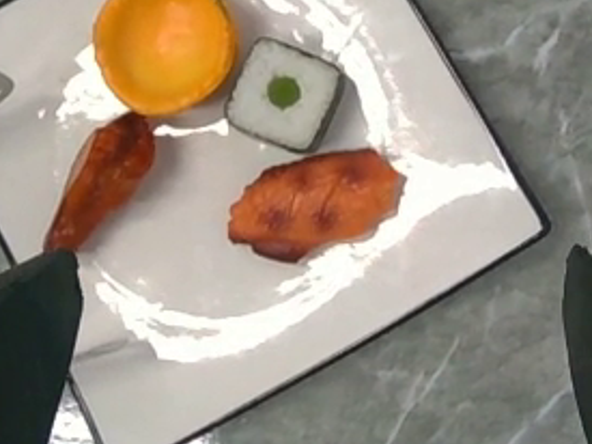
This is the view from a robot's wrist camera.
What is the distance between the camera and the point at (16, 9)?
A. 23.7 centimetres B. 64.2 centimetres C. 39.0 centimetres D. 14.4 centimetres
C. 39.0 centimetres
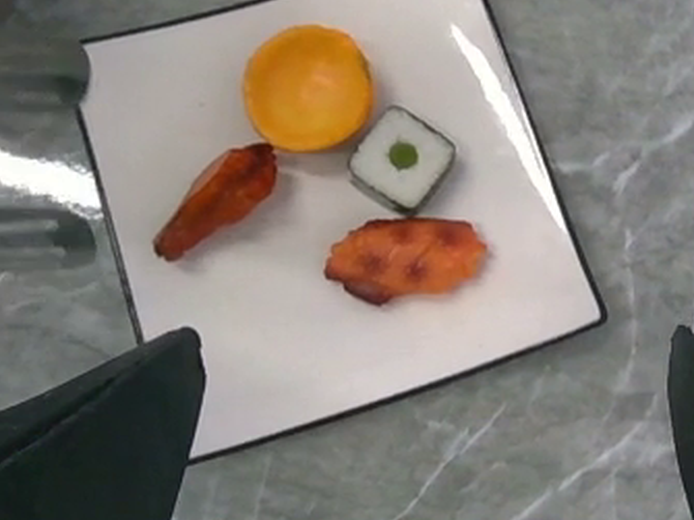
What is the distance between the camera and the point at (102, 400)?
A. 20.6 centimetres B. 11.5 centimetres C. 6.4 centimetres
B. 11.5 centimetres
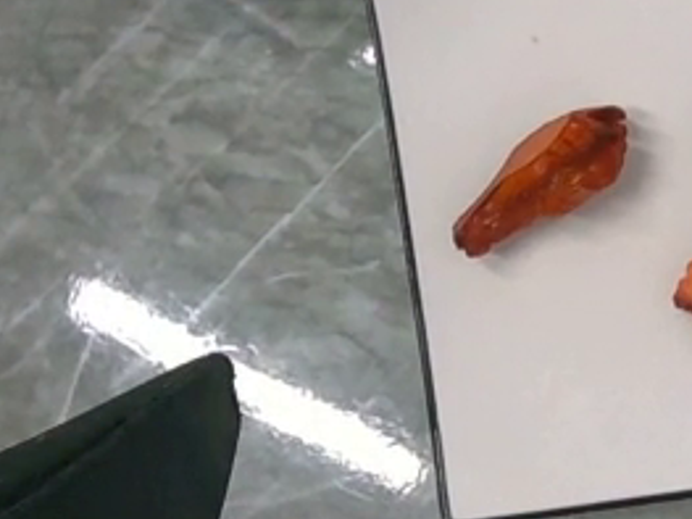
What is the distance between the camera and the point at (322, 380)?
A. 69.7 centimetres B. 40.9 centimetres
B. 40.9 centimetres
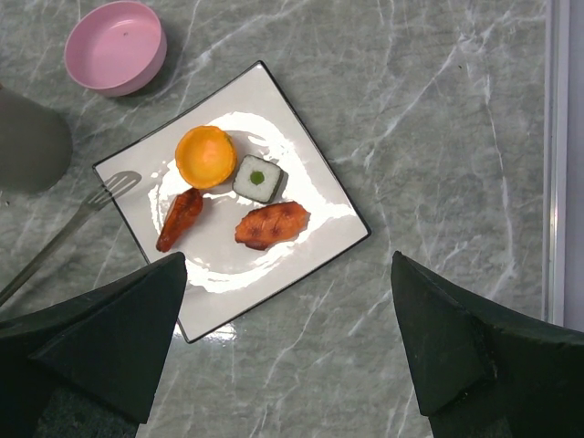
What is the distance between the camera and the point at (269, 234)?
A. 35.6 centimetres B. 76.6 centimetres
A. 35.6 centimetres
